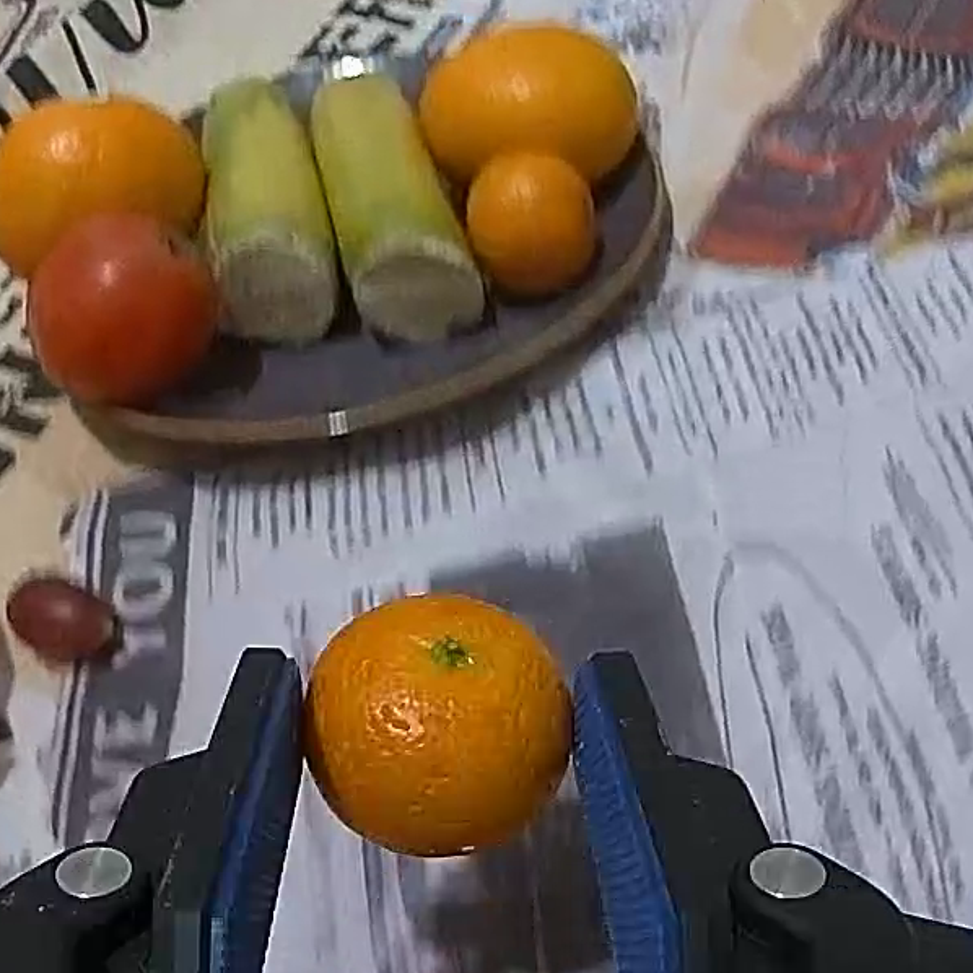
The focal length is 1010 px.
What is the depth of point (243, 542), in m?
0.24
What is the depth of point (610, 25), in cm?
36.5
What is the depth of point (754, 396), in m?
0.23
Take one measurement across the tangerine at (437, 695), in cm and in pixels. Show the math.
Real size ~ 3.3 cm
Edges: (437, 593), (437, 858)
Size in the image = 858 - 593 = 265 px
